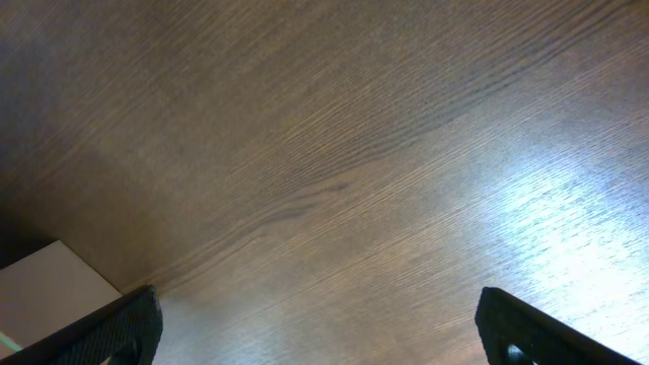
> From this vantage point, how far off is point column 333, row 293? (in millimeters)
346
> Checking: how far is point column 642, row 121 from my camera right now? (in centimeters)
26.3
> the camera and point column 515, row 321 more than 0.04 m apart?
yes
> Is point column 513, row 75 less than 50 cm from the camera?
yes
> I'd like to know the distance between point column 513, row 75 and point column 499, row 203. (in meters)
0.111
